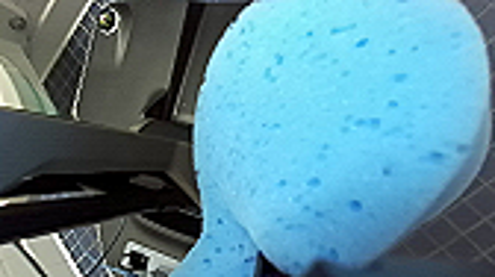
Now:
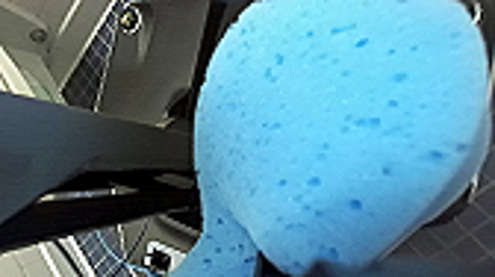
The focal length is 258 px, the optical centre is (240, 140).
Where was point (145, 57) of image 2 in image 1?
[125, 56]
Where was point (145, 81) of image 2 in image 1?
[124, 80]
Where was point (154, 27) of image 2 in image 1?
[133, 27]
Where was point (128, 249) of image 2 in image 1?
[104, 248]
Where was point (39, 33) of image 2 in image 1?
[19, 21]
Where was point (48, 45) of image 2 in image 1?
[28, 33]
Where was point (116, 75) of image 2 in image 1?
[94, 74]
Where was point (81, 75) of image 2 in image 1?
[63, 65]
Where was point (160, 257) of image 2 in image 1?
[139, 257]
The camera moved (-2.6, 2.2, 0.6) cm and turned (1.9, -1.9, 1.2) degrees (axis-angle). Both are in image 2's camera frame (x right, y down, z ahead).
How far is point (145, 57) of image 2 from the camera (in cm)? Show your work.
Match in image 1: (125, 56)
Lens distortion: small
With the camera's turn undone = (125, 56) rotated by (-1.9, 1.9, -1.2) degrees = (135, 69)
Disparity in y = 69 − 57 = 12 px
Pixels from centre = 69 − 140 = -71 px
Depth = (focal length × move down − pixels from centre × move ahead) ÷ disparity = (258 × 2.2 − (-71) × 0.6) ÷ 12 = (567.6 − (-42.6)) ÷ 12 = 610.2 ÷ 12 = 50.9 cm
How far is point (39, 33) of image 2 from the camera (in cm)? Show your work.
Match in image 1: (19, 21)
Lens distortion: small
With the camera's turn undone = (19, 21) rotated by (-1.9, 1.9, -1.2) degrees = (34, 39)
Disparity in y = 39 − 33 = 6 px, too small to triangulate
Depth ≈ 84.0 cm
